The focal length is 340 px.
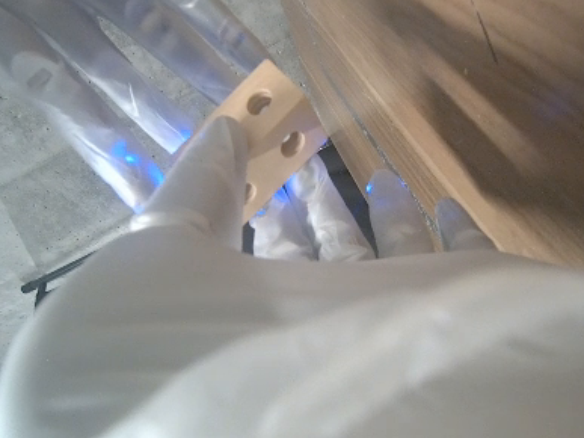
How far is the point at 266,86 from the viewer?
13.3 centimetres

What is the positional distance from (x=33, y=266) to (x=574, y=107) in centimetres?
113.0

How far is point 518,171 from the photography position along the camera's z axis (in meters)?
0.149

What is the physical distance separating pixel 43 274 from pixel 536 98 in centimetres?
113.4

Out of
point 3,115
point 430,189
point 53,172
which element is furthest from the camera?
point 53,172

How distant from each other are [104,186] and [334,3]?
2.289ft

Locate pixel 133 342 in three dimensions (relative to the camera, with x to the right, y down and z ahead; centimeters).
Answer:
(-2.2, 1.7, 5.2)

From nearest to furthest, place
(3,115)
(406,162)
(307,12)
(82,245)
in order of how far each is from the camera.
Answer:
(406,162)
(307,12)
(3,115)
(82,245)

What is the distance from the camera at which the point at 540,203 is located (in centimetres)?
14.1

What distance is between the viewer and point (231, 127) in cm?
12.0

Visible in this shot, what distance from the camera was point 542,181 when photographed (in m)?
0.135

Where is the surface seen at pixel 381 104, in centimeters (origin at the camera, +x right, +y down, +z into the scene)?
(8.9, -10.1, 32.1)

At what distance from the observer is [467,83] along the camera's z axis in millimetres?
165

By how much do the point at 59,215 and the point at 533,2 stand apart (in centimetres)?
97.6

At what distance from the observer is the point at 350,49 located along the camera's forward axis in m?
0.344

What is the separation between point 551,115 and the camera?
0.116 m

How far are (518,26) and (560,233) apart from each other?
0.083 meters

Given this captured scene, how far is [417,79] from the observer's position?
219 millimetres

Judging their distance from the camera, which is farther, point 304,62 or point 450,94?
point 304,62

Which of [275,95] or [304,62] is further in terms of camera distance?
[304,62]

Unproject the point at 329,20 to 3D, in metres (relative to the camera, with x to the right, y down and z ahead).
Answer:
(0.045, -0.199, 0.378)

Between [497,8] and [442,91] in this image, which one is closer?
[497,8]

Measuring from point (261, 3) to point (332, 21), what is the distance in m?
0.372
